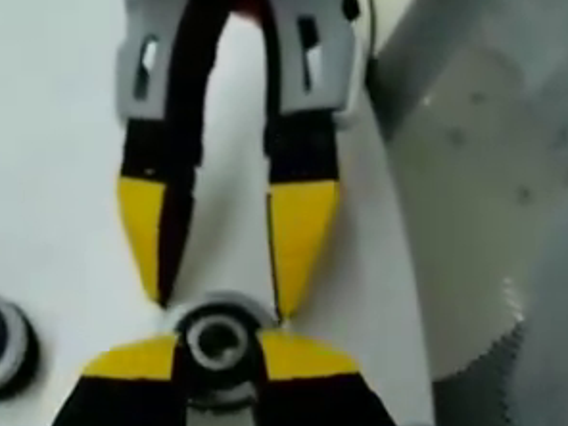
[request] What's the z-distance of point (98, 6) from the camera? No need to be exact.
[reply] 0.32 m
[request] Tell me which of point (344, 258) and point (369, 346) is more distant from the lens.
[reply] Point (344, 258)
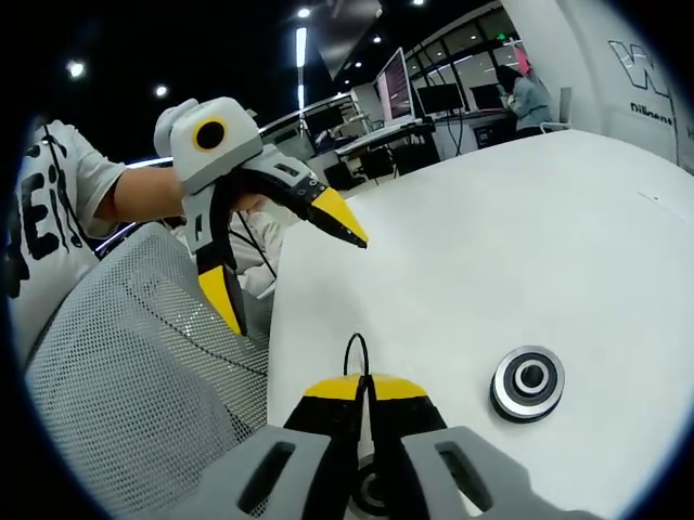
[request] What's the z-distance of point (344, 286) from the camera? No need to be exact.
[reply] 0.24 m
[request] Tell me which of point (373, 308) and point (518, 109) is more distant from the lens.
[reply] Point (518, 109)
